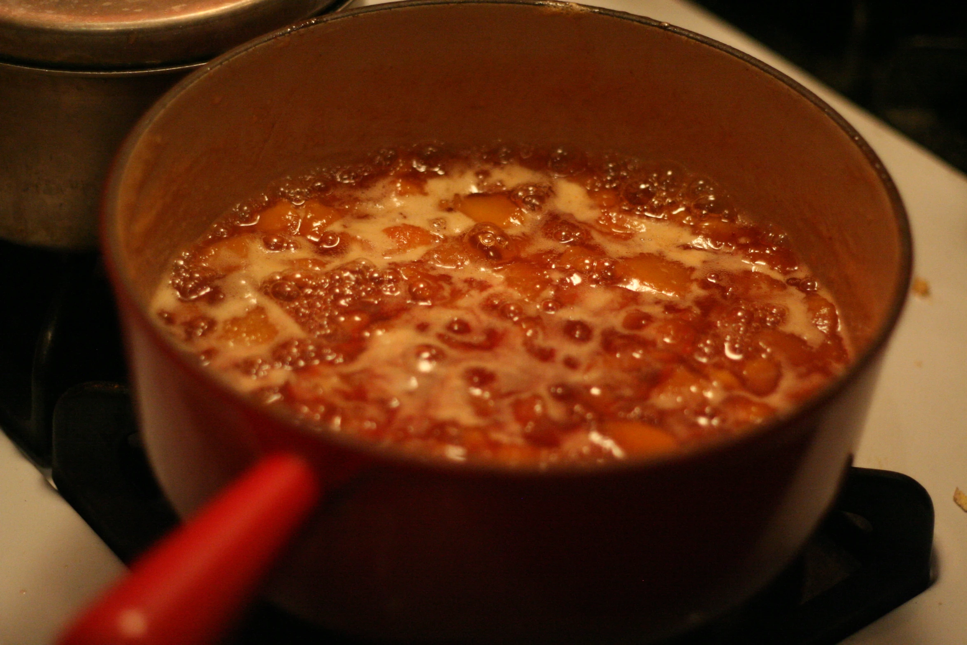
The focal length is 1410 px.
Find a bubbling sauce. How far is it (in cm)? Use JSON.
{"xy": [505, 306], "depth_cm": 38.3}
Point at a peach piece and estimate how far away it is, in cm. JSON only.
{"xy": [655, 275], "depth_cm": 39.9}
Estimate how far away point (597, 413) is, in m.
0.347
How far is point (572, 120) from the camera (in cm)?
44.1
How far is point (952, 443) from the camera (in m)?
0.408
